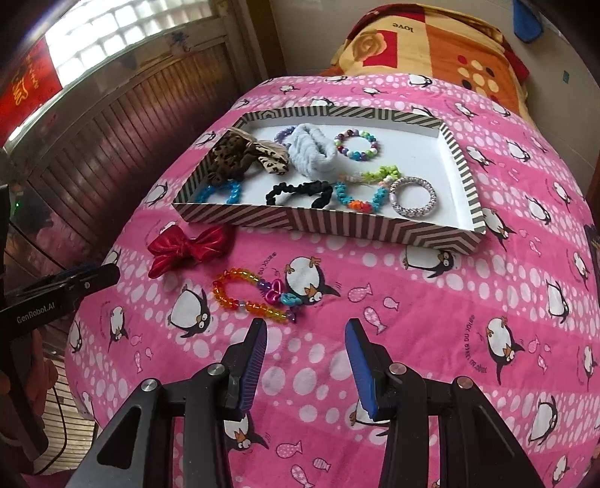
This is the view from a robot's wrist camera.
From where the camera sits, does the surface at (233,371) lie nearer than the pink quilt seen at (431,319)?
yes
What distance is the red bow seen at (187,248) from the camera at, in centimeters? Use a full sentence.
The distance from the camera to the red bow seen at (187,248) is 22.1 centimeters.
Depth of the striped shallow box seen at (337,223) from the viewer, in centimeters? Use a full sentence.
The depth of the striped shallow box seen at (337,223) is 19.8 centimeters.
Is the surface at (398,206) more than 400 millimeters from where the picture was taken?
no
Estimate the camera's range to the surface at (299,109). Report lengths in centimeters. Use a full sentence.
The distance from the camera to the surface at (299,109) is 30.9 centimeters.
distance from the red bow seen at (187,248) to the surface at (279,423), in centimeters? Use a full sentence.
Going straight from the red bow seen at (187,248) to the surface at (279,423) covers 18.8 centimeters.
